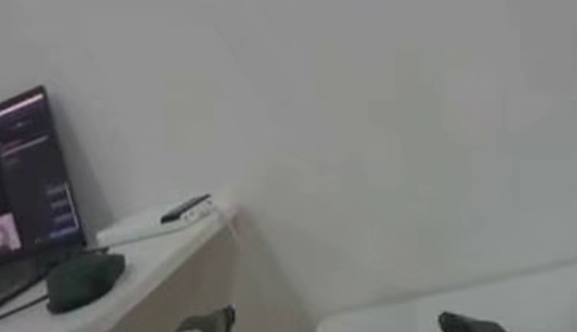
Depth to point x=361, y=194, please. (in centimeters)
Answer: 71.0
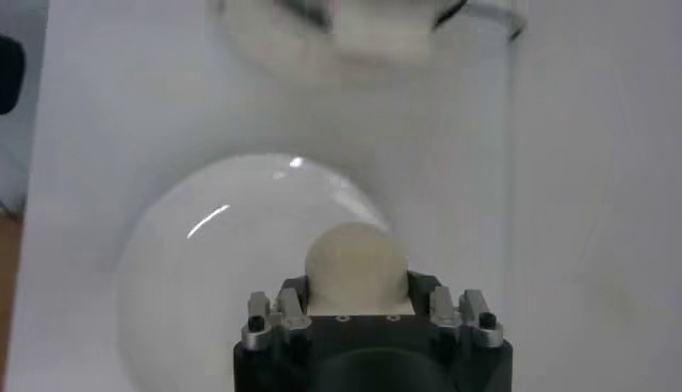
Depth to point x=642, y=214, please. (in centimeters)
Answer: 56.2
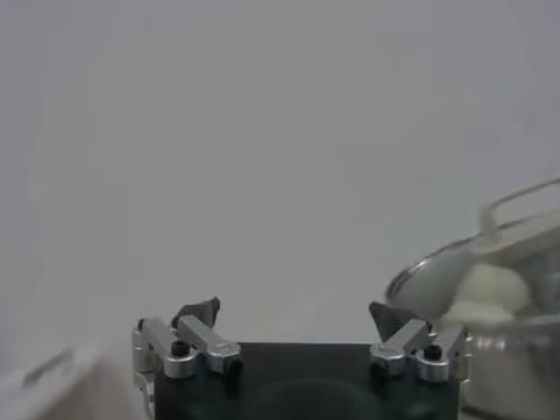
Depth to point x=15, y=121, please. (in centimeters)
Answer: 72.2
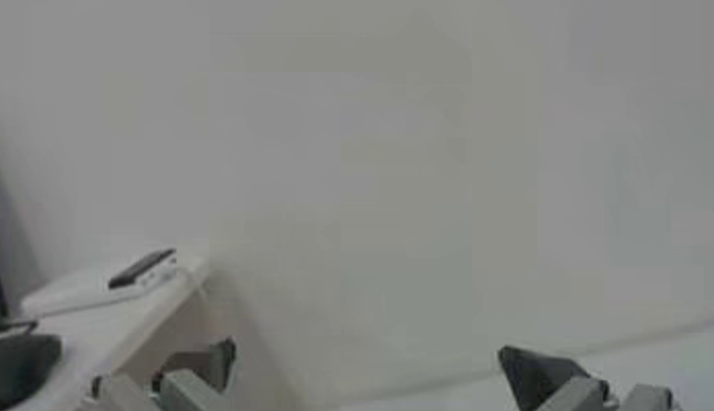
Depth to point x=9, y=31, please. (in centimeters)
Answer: 73.3
